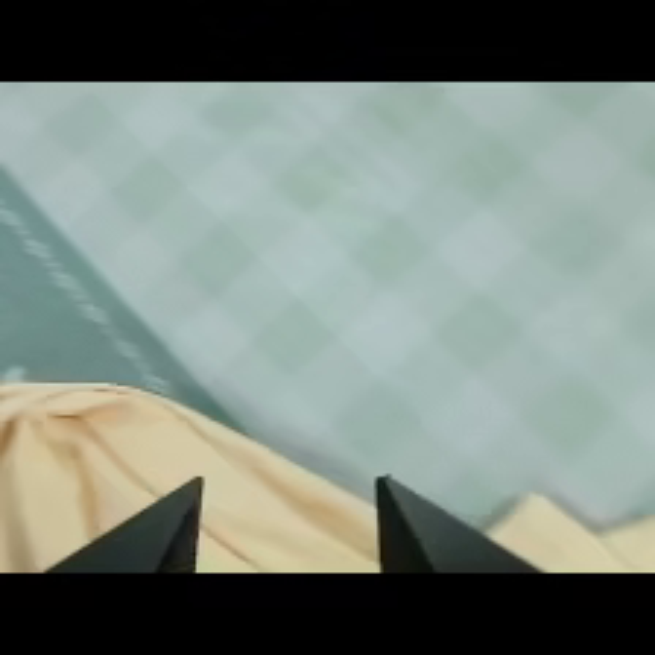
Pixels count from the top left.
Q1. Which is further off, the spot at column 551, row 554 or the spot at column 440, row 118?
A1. spot at column 440, row 118

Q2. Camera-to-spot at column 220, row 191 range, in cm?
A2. 43.4

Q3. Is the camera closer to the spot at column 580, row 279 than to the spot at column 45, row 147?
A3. yep

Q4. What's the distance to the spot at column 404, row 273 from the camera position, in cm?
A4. 40.1

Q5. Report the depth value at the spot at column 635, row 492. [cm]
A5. 36.2

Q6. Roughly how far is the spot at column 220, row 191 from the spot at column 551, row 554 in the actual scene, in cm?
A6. 29.1

